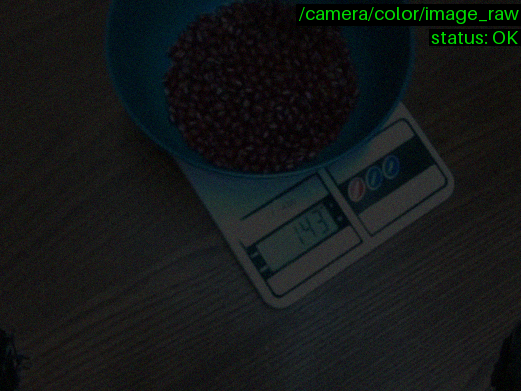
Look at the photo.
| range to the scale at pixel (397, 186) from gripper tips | 262 mm |
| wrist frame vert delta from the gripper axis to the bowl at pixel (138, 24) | 23 mm up |
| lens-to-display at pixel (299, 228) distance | 330 mm |
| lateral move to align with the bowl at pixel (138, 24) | 75 mm left |
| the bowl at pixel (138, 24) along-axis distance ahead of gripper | 241 mm |
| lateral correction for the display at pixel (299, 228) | 24 mm right |
